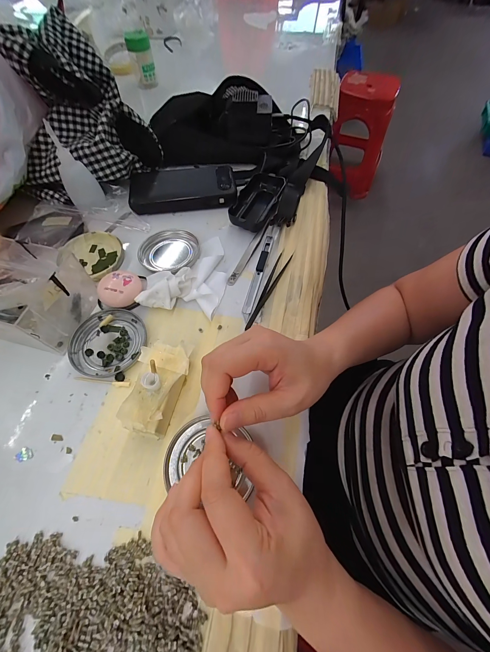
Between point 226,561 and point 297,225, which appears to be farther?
point 297,225

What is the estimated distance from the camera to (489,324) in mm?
196

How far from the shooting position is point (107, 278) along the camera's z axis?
0.303 m

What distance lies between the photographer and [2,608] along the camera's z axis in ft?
0.613

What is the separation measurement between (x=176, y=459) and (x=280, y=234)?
11.87 inches

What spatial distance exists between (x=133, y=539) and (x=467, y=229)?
2147 mm

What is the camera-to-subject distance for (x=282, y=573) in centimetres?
13.8

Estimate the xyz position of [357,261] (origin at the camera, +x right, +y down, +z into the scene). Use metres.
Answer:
(0.747, -0.429, 1.726)

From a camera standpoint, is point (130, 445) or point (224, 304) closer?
point (130, 445)

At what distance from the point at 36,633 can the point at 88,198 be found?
0.448 metres

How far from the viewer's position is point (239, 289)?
323mm

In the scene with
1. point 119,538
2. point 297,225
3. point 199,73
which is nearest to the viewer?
point 119,538

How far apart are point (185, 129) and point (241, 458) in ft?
1.607

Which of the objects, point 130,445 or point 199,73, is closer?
point 130,445

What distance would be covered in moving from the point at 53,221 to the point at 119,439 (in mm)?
322

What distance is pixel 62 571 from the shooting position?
197mm

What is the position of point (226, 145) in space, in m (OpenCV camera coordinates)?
(-0.031, -0.302, 0.435)

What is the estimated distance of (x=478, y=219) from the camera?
1573 millimetres

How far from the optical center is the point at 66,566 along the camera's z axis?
198 mm

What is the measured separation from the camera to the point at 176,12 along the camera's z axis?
0.773m

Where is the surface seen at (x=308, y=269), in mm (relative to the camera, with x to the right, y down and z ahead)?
(81, -72, 331)

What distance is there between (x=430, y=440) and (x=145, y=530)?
9.51 inches

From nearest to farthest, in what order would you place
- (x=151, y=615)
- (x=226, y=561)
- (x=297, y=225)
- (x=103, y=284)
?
(x=226, y=561)
(x=151, y=615)
(x=103, y=284)
(x=297, y=225)
